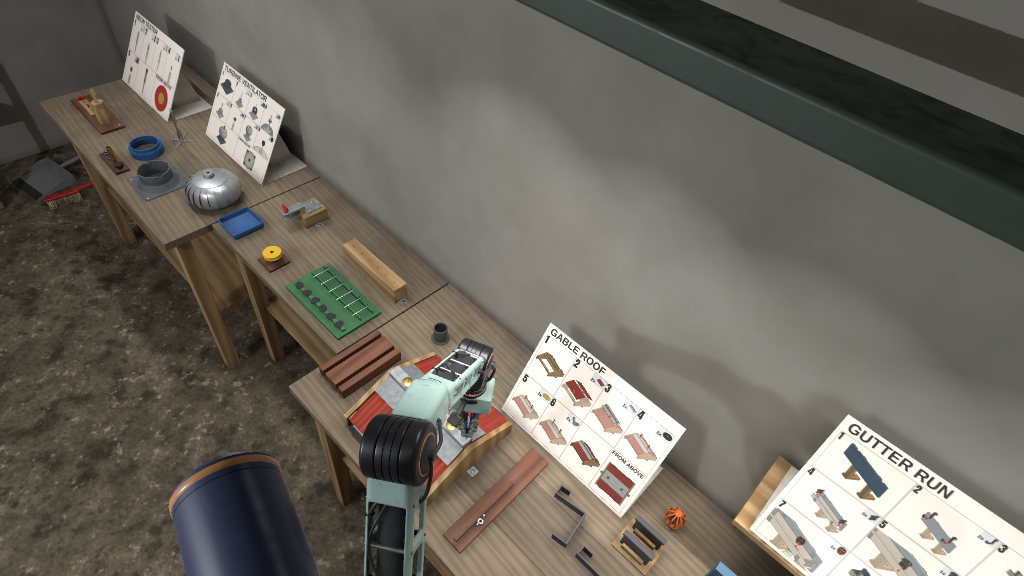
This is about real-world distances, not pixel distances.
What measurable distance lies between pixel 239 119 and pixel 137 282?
1.14 meters

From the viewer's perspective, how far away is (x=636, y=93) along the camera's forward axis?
107.6 centimetres

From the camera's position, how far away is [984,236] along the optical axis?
798 millimetres

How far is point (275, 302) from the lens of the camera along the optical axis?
2354mm

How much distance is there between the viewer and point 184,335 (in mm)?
2619

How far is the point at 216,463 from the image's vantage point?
2.019 feet

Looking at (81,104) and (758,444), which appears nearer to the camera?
(758,444)

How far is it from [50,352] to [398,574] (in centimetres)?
245.0

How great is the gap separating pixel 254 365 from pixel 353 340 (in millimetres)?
1054

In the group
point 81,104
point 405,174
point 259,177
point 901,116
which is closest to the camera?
point 901,116

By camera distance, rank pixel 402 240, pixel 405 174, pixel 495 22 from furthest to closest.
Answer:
pixel 402 240 > pixel 405 174 > pixel 495 22

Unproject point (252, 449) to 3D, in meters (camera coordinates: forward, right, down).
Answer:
(2.293, -1.019, 0.634)

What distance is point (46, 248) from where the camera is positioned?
288.0 cm

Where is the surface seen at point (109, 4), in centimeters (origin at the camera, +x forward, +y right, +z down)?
(308.4, -212.7, -149.8)

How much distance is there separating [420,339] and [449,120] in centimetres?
65.4

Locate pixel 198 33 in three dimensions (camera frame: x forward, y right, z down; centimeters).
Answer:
(241.7, -129.8, -105.4)

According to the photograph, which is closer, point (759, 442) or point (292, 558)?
point (292, 558)

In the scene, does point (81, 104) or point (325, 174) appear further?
point (81, 104)

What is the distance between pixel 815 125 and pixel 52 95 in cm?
405.0

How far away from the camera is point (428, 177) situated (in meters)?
1.72

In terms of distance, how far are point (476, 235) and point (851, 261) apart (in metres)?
0.99

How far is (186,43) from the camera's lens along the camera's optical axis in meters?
2.57

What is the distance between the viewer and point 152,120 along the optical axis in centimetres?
237.8
